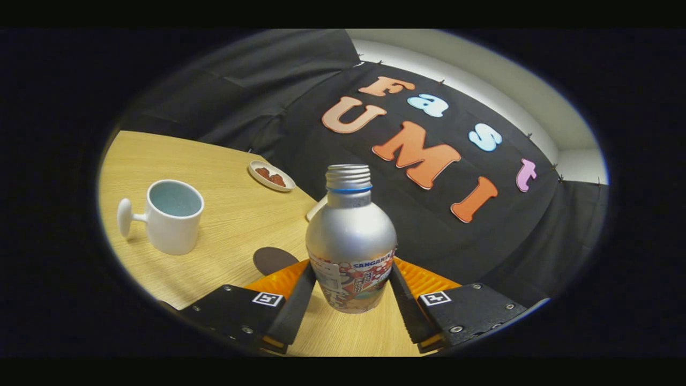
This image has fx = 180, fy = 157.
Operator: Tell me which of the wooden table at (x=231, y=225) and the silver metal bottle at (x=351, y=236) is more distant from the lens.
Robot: Looks like the wooden table.
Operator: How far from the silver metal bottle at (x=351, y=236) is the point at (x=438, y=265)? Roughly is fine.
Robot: Around 85 cm, point to point.
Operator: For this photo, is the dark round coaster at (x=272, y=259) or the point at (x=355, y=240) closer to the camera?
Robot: The nearer one is the point at (x=355, y=240).
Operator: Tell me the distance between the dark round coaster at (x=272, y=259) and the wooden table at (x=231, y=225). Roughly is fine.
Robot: Approximately 11 cm.
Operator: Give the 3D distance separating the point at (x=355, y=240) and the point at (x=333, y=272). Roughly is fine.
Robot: About 3 cm, straight-line.
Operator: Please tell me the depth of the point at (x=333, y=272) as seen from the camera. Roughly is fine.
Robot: Roughly 11 cm.
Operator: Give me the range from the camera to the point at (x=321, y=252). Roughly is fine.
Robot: 11 cm from the camera.
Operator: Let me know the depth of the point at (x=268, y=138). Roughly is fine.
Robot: Looks like 84 cm.
